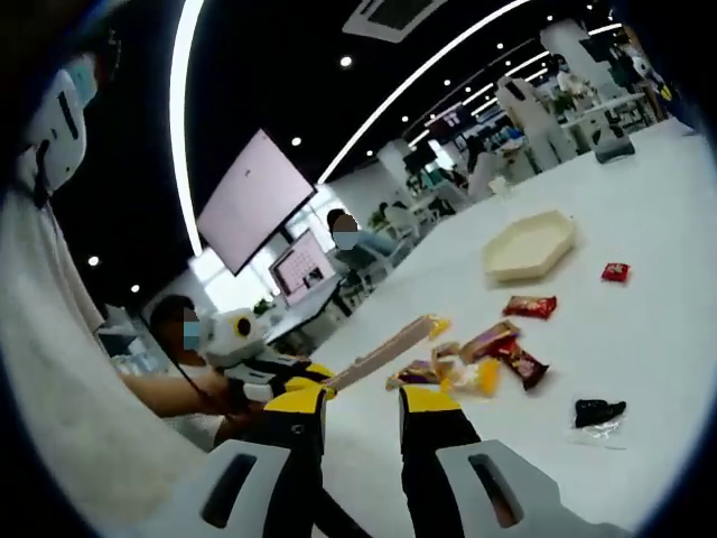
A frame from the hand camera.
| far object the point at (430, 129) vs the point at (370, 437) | the point at (430, 129) |
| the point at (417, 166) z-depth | 12.1 ft |
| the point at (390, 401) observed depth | 1.0 ft |
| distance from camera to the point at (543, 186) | 2.0 ft |
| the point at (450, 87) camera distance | 13.1 ft |
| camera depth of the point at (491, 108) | 14.7 ft |
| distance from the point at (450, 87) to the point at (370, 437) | 20.9 ft |
